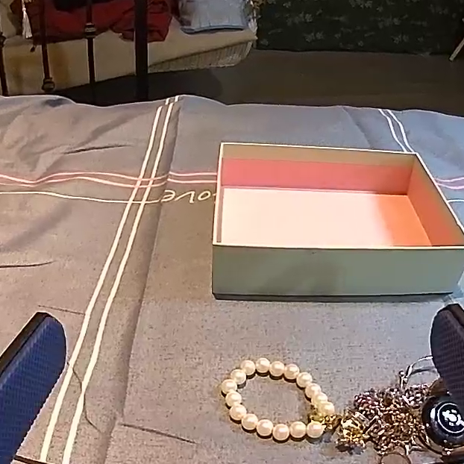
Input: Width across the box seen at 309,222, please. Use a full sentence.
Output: The real-world width of the box seen at 309,222 is close to 216 mm.
